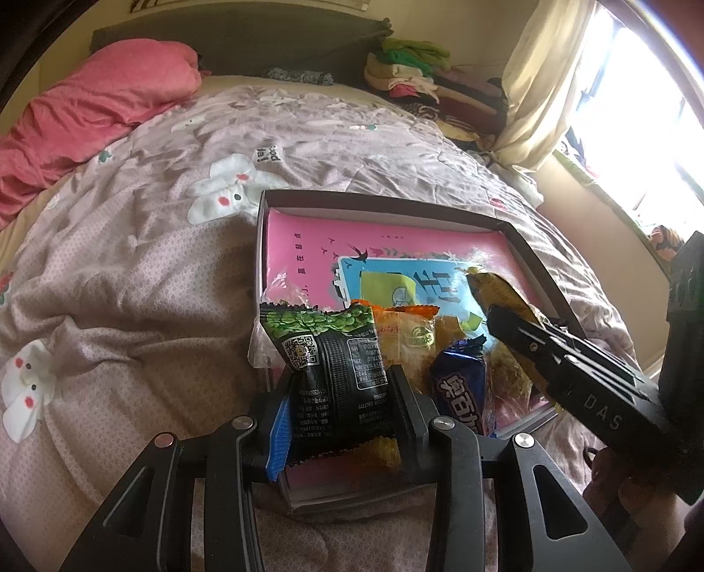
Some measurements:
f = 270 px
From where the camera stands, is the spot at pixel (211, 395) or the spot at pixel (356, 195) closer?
the spot at pixel (211, 395)
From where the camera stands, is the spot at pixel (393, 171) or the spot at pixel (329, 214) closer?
the spot at pixel (329, 214)
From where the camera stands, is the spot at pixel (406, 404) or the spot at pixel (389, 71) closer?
the spot at pixel (406, 404)
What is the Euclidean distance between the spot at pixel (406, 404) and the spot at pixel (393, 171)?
about 15.8 in
